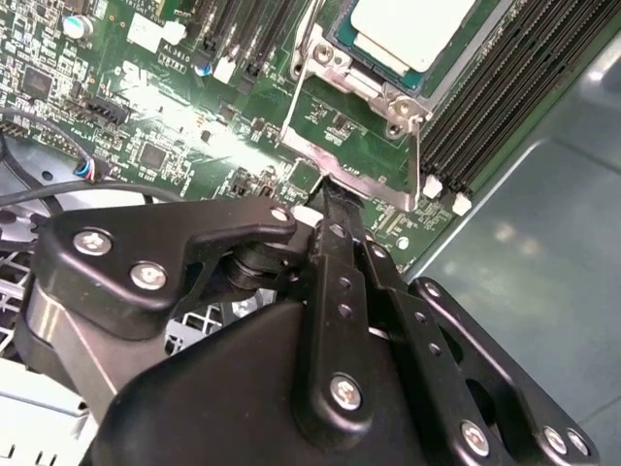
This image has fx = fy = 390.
The depth of the surface at (x=24, y=64) exceeds that of the surface at (x=391, y=313) by 8 cm.
The real-world distance between the surface at (x=391, y=313) and the surface at (x=257, y=210) is approximately 5 cm.
In camera coordinates, the surface at (x=528, y=84) has a depth of 19 cm.
In this image, the surface at (x=165, y=68) is behind the surface at (x=158, y=282) by roughly 11 cm.
